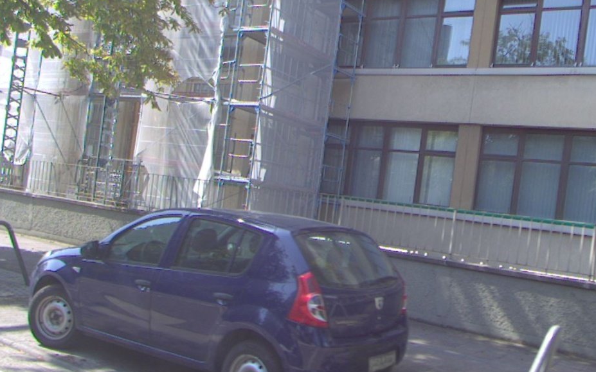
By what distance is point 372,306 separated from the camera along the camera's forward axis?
16.5 feet

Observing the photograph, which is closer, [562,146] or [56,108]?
[562,146]

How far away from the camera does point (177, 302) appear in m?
5.31

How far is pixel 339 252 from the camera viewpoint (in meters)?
5.70

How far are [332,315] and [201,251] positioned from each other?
163 cm

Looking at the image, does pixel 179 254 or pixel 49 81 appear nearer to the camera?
pixel 179 254

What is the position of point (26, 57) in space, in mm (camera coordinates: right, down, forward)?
(-8454, -3864, 21538)

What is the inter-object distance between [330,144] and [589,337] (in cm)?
1490

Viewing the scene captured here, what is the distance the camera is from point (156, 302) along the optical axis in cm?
543

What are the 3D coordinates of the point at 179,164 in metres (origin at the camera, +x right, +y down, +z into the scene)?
(-3.39, -0.58, 19.24)

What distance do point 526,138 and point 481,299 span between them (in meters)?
10.6

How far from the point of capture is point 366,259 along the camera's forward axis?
542cm

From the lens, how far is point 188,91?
21289 millimetres

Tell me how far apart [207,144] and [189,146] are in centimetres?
76

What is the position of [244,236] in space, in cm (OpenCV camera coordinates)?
(-42, 41, 530)

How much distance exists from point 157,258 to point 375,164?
15.7 metres

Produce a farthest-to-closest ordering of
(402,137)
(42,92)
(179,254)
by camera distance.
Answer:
(42,92) → (402,137) → (179,254)

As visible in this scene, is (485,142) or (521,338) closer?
(521,338)

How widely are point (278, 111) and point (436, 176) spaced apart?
5.38 metres

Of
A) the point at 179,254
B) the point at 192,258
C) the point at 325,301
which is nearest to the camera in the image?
the point at 325,301

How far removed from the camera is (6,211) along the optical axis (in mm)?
16017

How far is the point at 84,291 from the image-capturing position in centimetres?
605

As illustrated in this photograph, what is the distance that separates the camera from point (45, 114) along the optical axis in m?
23.4
